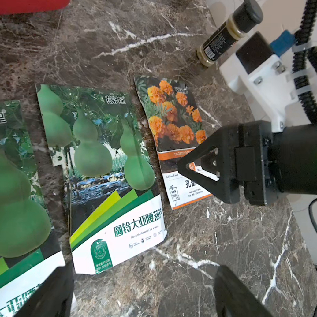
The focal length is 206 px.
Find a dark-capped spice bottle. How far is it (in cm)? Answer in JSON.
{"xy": [228, 32], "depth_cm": 33.3}
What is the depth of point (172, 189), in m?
0.258
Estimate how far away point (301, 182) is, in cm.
16.4
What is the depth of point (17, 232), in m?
0.161
